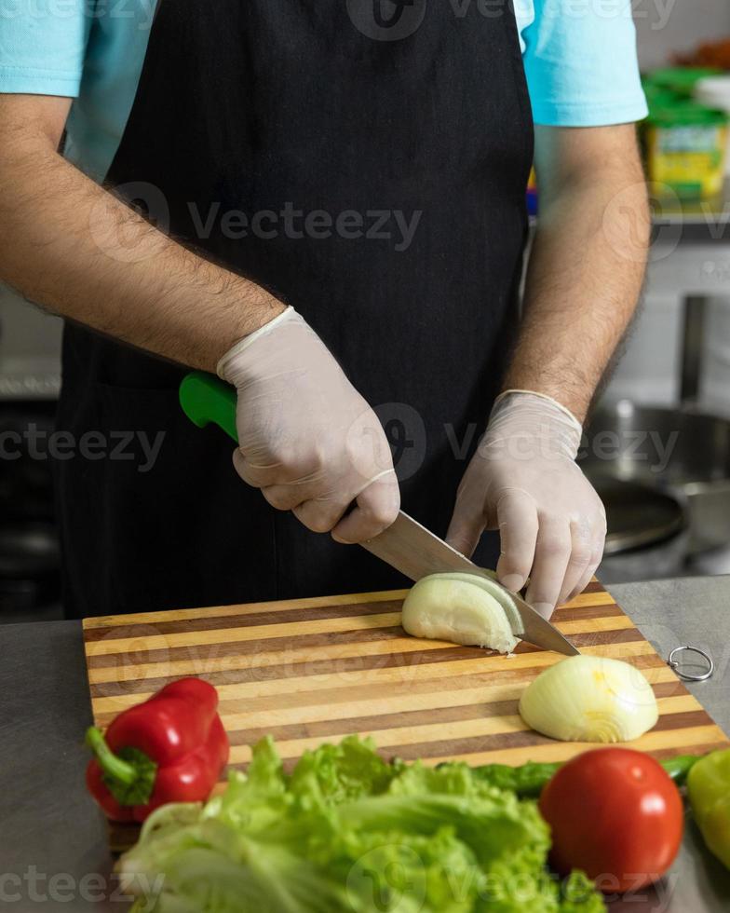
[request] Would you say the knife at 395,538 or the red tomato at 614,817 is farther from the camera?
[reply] the knife
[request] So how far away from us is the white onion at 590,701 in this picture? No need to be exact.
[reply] 1.03 m
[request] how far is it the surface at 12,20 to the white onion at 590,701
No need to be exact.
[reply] 0.56 m
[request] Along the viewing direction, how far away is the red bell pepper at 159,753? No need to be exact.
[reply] 0.95 m
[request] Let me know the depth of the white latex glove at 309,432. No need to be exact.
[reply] 1.13 m
